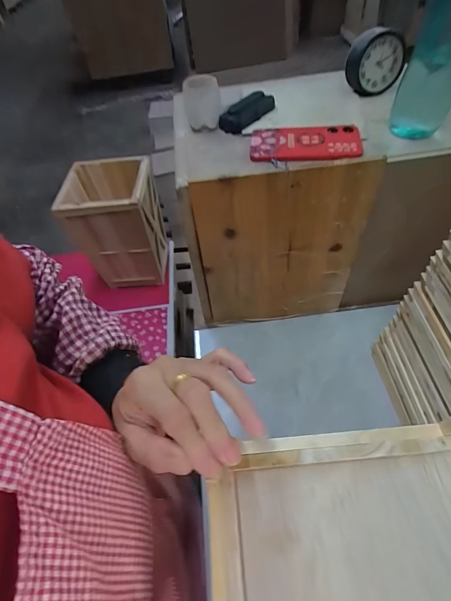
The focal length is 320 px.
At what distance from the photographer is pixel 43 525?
15.3 cm

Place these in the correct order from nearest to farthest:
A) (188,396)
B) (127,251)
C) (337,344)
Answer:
(188,396) < (337,344) < (127,251)

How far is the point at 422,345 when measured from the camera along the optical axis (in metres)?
0.499

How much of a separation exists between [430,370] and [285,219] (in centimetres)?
31.8

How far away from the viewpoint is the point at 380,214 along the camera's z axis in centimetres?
52.7

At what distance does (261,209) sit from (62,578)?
1.496 ft

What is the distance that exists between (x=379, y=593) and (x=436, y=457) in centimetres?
9.7

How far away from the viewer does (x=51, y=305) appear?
0.338 metres

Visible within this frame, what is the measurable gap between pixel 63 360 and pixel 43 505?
0.551 feet

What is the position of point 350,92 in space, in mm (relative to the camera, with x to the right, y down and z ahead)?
(232, -388, 602)

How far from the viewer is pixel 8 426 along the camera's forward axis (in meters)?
0.155

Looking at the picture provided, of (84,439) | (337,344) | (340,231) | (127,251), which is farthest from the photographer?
(127,251)

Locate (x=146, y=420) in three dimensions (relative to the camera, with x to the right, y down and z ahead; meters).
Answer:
(-0.061, 0.092, 0.247)

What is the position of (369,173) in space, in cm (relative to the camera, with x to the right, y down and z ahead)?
(20.8, -18.4, 46.6)

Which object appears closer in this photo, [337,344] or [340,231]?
[340,231]

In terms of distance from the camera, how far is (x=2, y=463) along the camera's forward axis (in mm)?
150

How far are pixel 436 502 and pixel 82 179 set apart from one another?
1190 millimetres

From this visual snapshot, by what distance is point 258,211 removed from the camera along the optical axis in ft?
1.634

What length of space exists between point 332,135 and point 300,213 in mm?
126

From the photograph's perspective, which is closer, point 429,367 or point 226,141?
point 429,367

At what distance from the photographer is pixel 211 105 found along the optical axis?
64.2cm

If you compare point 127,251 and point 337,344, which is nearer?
point 337,344

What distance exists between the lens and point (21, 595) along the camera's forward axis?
0.133m
